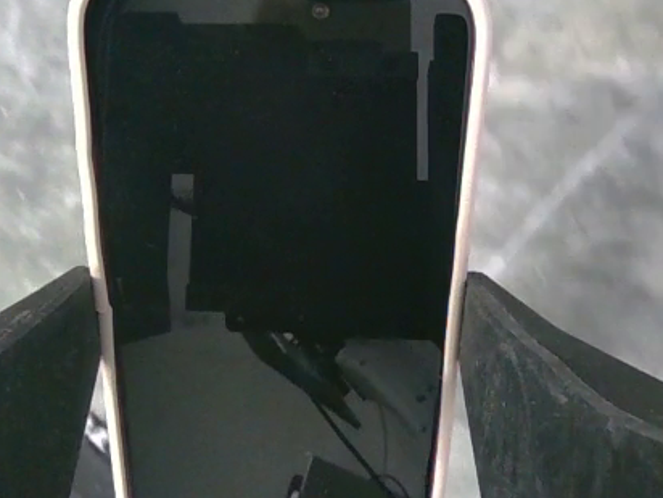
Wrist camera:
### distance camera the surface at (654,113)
Roughly 7.6 inches from the viewpoint.

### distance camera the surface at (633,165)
Roughly 7.8 inches from the viewpoint.

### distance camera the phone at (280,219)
Roughly 5.2 inches from the viewpoint.

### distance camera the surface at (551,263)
Roughly 8.4 inches from the viewpoint.

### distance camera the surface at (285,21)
Roughly 4.6 inches from the viewpoint.

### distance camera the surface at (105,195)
Roughly 5.1 inches from the viewpoint.

